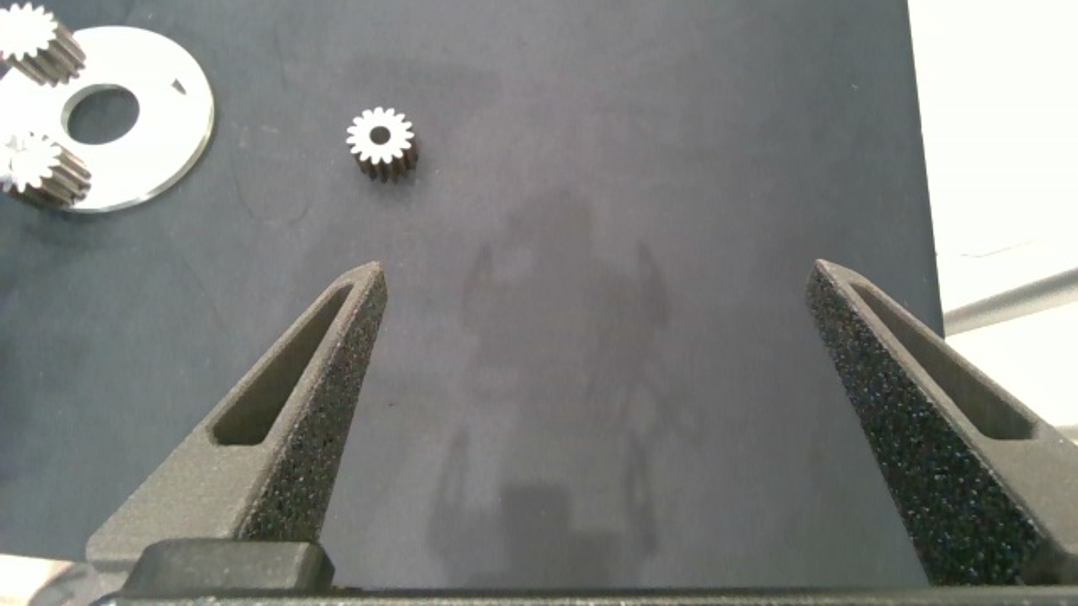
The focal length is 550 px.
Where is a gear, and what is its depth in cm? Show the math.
Pixel: (383, 143)
Edges: (362, 114), (405, 173)
Apparent span = sqrt((405 - 362)**2 + (173 - 114)**2) = 73 px
True span ~ 4.6 cm
Depth = focal length * true span / apparent span = 550 * 4.6 / 73 = 34.7 cm
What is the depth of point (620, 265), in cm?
37.4
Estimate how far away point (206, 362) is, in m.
0.34
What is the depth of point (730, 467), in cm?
34.4
